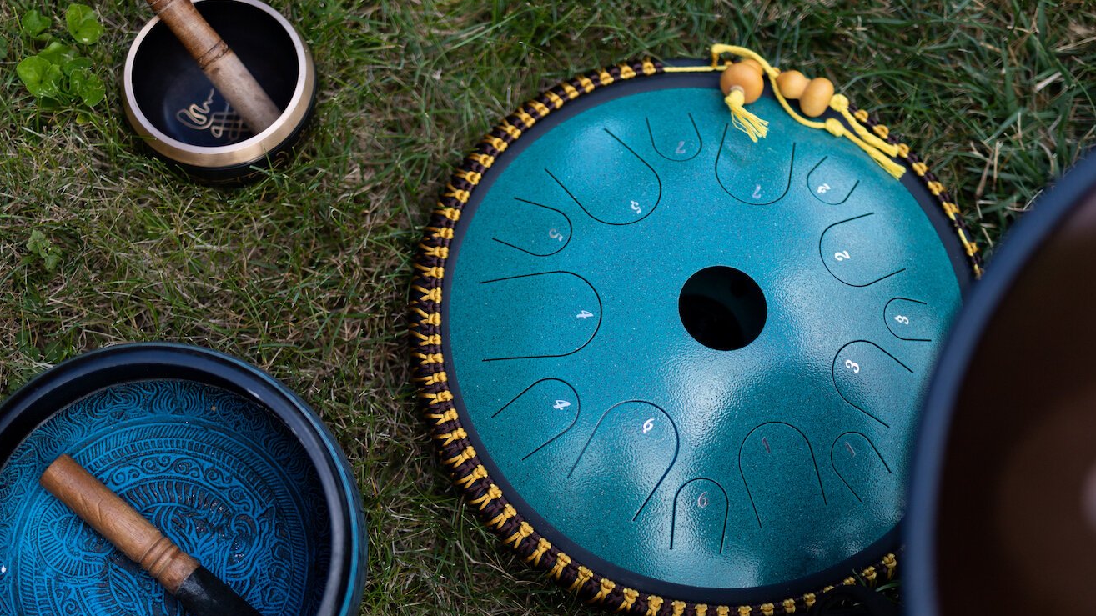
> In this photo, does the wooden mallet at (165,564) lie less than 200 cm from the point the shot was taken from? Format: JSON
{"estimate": true}
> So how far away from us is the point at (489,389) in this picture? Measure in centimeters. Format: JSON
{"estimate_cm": 80.4}
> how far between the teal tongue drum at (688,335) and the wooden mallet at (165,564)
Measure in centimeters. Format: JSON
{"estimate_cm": 34.6}
